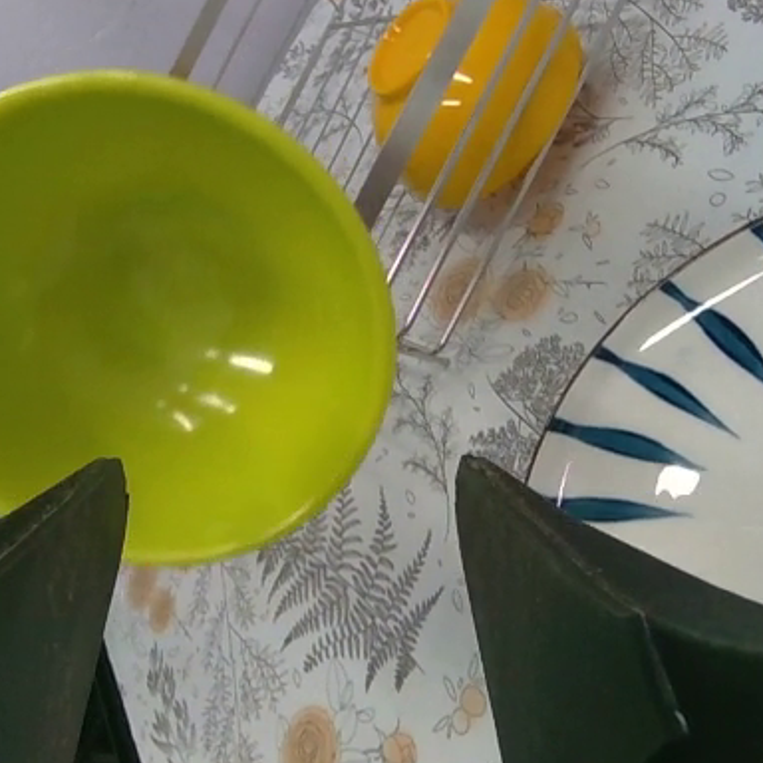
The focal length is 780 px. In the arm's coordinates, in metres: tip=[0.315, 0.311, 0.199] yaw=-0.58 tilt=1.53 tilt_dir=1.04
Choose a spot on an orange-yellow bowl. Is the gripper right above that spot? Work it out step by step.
Orange-yellow bowl: pixel (477, 90)
Going straight down, the gripper lands at: (722, 662)
Gap right in the image ≈ 0.001 m
Gap up in the image ≈ 0.230 m
Image right, in the arm's axes = (cos(yaw), sin(yaw)) = (cos(-0.58), sin(-0.58)) = (0.836, -0.548)
Image up, in the arm's axes = (-sin(yaw), cos(yaw)) = (0.548, 0.836)
Move = gap right × image right + gap up × image up = 0.001 × (0.836, -0.548) + 0.230 × (0.548, 0.836) = (0.127, 0.192) m
New position = tip + move = (0.315, 0.311) + (0.127, 0.192) = (0.442, 0.503) m
Distance to move = √(0.127² + 0.192²) = 0.230 m
Lined up (within 0.02 m)? 0.230 ≥ 0.02, so no
